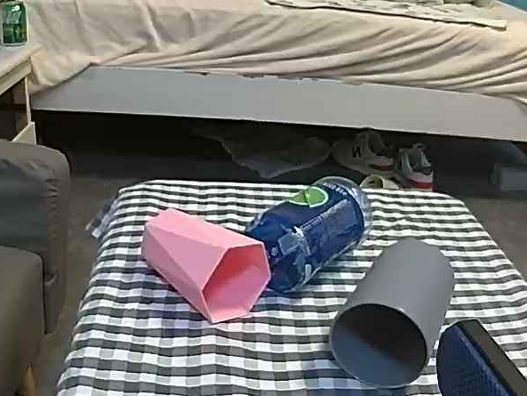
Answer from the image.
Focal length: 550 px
If the pink faceted cup were pushed straight away from the blue plastic bottle at <311, 234>, which way would it move from the camera's view, right or left?
Left.

If a tool must reach the pink faceted cup from the side not facing the blue plastic bottle at <311, 234>, is that right or left, from the camera's view?
Left.

